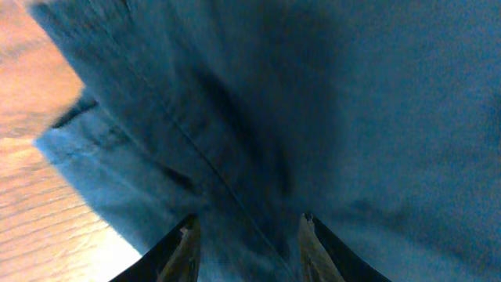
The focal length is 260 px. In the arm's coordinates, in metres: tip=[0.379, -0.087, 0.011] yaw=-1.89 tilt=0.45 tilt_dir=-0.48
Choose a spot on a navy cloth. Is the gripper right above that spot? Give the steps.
Navy cloth: pixel (267, 110)
Spot straight below the gripper: (245, 220)
Error right in the picture ≈ 0.009 m
Error up in the picture ≈ 0.047 m
Picture right, in the arm's axes = (cos(yaw), sin(yaw)) = (cos(-1.89), sin(-1.89)) = (-0.314, -0.949)
Picture up, in the arm's axes = (-sin(yaw), cos(yaw)) = (0.949, -0.314)
Move = error right × picture right + error up × picture up = 0.009 × (-0.314, -0.949) + 0.047 × (0.949, -0.314) = (0.042, -0.023) m
Target = tip + move = (0.379, -0.087) + (0.042, -0.023) = (0.421, -0.110) m
Distance to move = √(0.042² + (-0.023)²) = 0.048 m
Lined up (within 0.02 m)? 0.048 ≥ 0.02, so no
